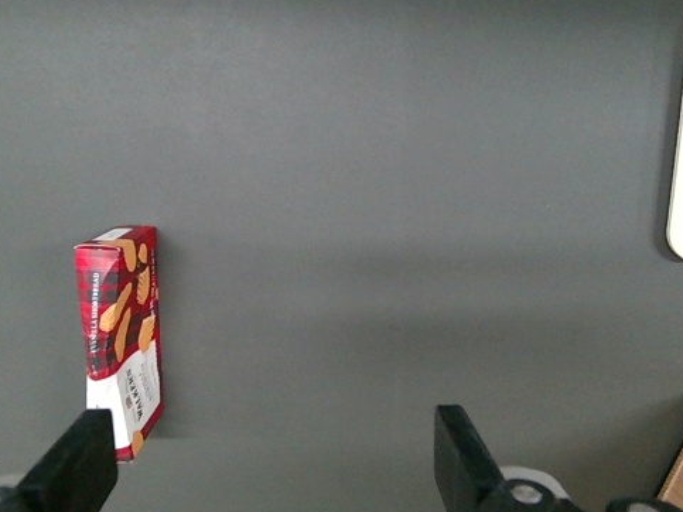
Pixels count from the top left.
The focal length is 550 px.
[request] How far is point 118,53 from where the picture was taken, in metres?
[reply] about 0.495 metres
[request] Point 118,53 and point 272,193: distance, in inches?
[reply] about 7.7 inches
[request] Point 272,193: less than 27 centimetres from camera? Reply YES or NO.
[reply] NO
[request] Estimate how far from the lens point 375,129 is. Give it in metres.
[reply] about 0.527 metres
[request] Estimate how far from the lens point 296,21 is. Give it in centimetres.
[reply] about 50.2 centimetres
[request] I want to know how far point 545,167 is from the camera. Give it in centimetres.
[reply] about 54.7 centimetres
